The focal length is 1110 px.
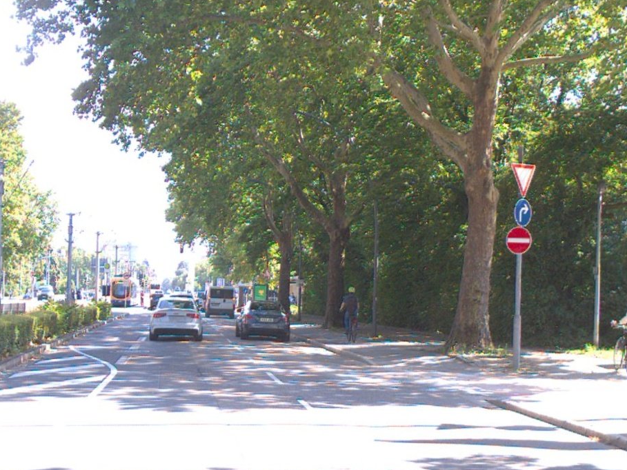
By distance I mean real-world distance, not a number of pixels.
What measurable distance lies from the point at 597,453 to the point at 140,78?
2153 centimetres

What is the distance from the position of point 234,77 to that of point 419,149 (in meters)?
8.66

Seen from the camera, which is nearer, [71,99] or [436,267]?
[71,99]

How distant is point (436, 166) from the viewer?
37.3 meters

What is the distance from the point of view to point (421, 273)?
5199 centimetres

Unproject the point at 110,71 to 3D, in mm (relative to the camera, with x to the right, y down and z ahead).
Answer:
(-5077, -3900, 27645)

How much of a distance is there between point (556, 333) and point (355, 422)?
75.6ft

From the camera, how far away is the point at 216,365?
25.0m

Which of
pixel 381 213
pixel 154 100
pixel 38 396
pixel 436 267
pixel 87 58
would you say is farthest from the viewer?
pixel 436 267

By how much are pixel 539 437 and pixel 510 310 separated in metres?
23.0

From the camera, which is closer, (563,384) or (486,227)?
(563,384)

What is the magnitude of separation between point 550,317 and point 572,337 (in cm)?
89

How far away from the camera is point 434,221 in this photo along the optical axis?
48.0m

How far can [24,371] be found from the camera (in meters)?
22.3

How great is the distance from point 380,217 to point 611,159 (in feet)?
44.2

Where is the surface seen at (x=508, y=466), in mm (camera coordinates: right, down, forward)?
(1900, 2159, 10974)

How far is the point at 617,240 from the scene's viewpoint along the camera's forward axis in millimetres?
35926

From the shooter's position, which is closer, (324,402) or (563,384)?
(324,402)

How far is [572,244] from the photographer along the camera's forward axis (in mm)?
35325

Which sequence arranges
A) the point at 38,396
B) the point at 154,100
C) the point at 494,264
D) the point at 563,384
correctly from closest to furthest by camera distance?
the point at 38,396, the point at 563,384, the point at 154,100, the point at 494,264

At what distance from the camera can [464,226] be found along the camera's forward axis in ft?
123

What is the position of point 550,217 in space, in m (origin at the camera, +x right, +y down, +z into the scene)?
(7.24, -0.50, 35.03)

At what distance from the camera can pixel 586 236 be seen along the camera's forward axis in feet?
116
